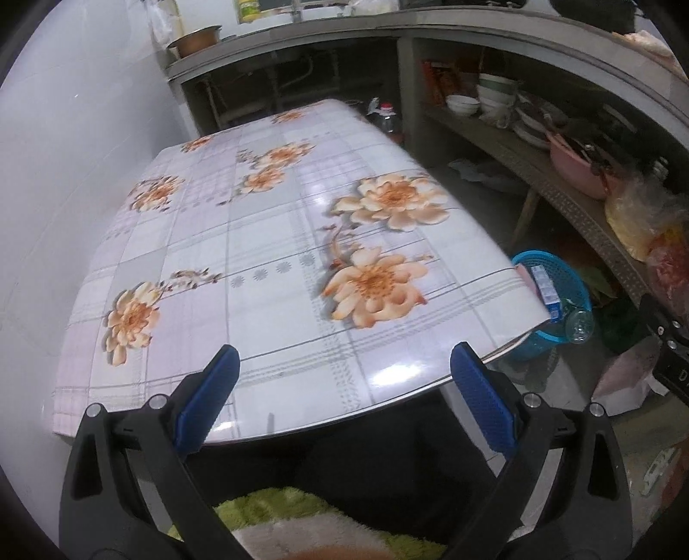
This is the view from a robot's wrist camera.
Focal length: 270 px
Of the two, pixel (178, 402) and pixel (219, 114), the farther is pixel (219, 114).
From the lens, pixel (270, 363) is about 18.5 centimetres away.
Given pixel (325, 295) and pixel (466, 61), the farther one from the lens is pixel (466, 61).
